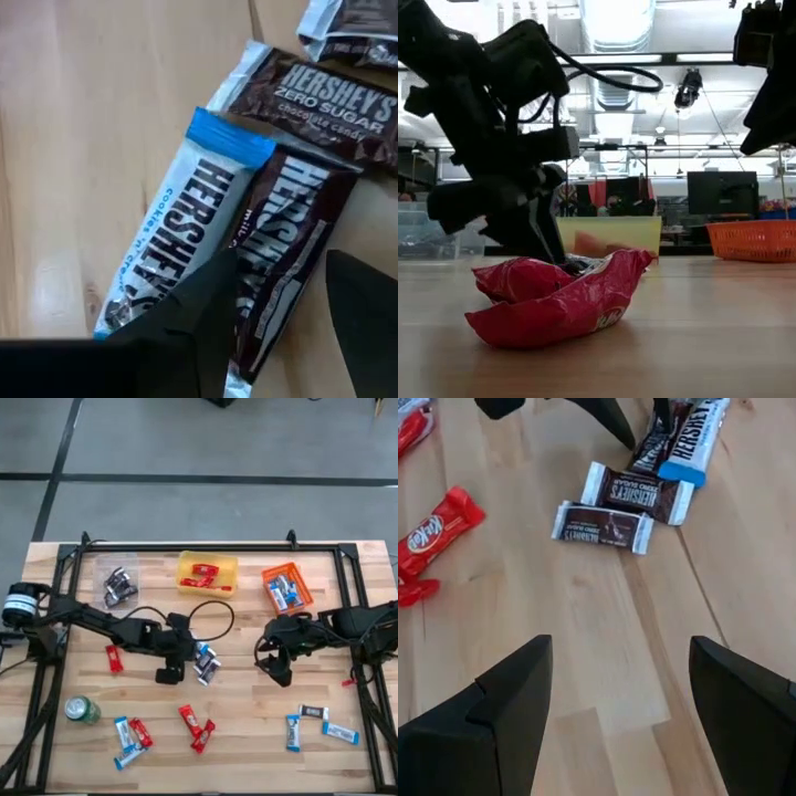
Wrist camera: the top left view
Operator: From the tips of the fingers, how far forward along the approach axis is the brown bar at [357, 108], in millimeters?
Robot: About 12 mm, forward only.
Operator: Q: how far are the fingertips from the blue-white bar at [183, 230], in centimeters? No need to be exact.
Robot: I'd put it at 3 cm.
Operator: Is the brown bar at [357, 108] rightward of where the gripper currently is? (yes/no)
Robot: yes
